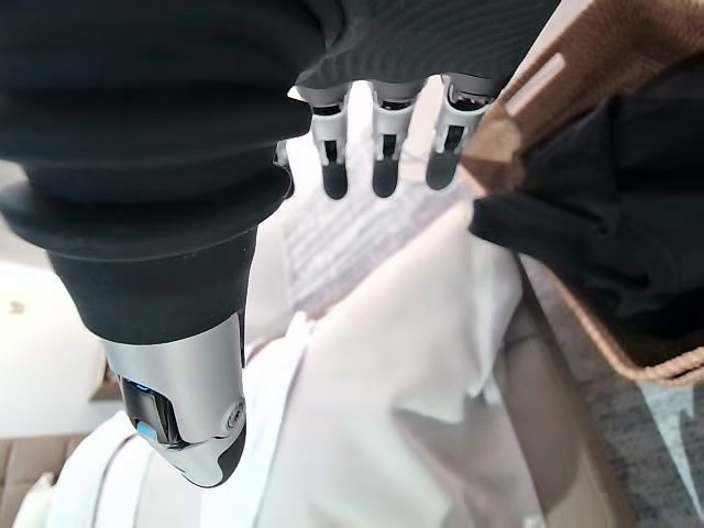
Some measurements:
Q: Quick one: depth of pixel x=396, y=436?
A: 330 mm
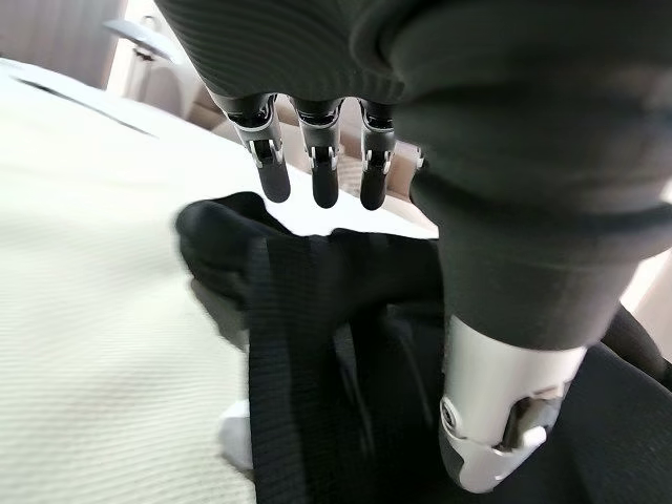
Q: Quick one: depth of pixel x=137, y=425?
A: 90 mm
